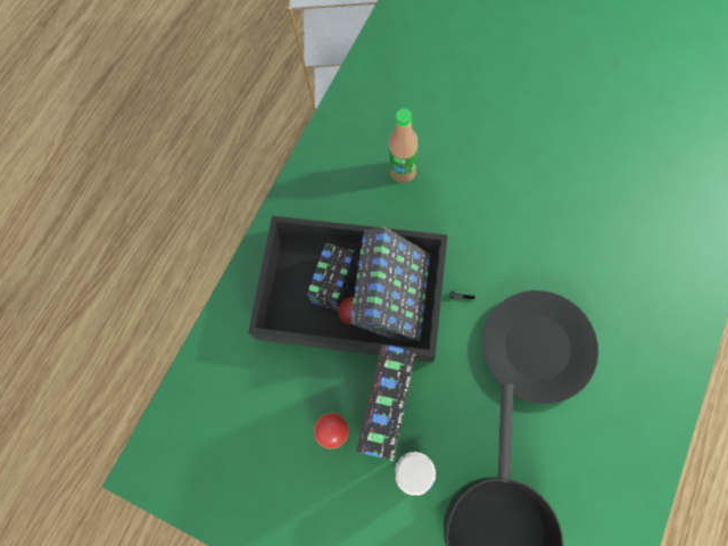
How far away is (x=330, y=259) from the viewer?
1.166 m

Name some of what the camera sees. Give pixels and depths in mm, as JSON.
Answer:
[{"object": "box", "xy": [332, 276], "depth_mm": 1155}, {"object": "bottle", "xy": [403, 148], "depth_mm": 1156}, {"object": "plate", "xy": [540, 346], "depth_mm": 1161}]

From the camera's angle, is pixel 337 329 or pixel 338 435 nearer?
pixel 338 435

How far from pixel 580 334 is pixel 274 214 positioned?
723 millimetres

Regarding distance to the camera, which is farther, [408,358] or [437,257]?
[437,257]

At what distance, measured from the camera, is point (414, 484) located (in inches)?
38.37

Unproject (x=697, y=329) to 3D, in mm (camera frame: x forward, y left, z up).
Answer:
(1156, -701, -118)

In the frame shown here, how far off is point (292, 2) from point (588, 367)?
1.277 metres

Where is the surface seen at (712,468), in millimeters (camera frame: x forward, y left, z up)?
(1899, -1203, -674)

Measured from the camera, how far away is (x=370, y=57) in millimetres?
1407

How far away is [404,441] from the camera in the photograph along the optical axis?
1125mm

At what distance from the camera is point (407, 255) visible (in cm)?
114.2

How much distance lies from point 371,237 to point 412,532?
0.579m

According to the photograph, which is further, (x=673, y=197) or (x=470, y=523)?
(x=673, y=197)

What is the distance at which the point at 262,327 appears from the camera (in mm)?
1188

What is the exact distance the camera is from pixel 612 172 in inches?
50.17

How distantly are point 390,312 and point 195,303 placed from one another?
51.85 inches

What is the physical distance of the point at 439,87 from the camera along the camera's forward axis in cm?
136.9
